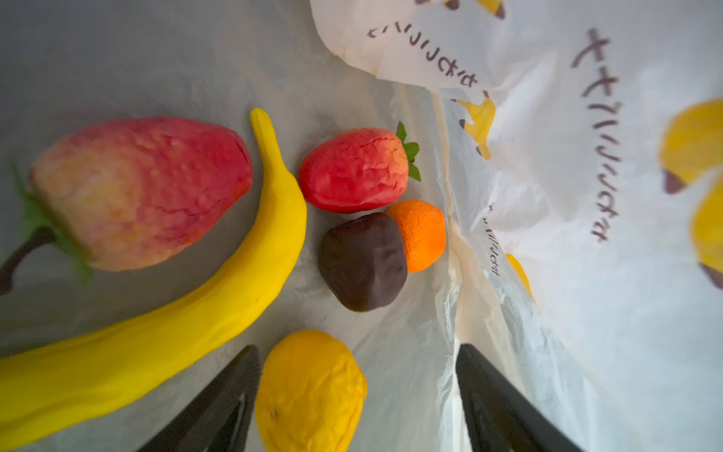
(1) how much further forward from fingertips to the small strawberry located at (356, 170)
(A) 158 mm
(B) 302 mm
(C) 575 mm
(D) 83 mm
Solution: D
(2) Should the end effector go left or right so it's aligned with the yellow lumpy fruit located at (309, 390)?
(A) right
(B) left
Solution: B
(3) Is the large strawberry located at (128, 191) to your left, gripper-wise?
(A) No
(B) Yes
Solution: B
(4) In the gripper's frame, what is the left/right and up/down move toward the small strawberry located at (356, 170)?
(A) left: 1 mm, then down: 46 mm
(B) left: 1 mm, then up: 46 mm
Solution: B
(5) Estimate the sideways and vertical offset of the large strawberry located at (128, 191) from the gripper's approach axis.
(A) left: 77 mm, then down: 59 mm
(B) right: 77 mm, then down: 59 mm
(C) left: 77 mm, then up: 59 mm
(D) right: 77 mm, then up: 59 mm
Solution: C
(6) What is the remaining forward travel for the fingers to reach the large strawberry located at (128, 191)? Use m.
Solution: 0.017 m
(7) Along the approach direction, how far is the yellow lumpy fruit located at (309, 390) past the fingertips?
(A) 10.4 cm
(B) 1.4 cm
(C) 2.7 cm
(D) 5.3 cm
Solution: B
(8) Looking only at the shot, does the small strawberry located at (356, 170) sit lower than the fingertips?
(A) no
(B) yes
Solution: A
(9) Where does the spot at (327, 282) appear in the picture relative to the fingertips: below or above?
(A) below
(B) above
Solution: B
